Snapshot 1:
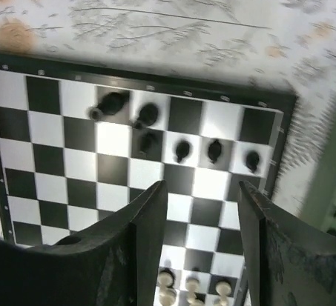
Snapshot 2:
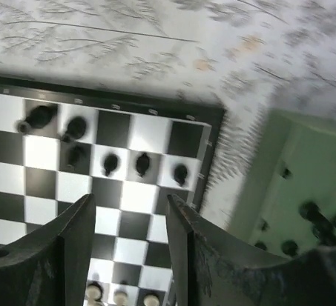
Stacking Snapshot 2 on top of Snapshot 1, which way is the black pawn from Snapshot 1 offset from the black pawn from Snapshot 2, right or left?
right
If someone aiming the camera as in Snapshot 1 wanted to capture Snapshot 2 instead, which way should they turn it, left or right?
right
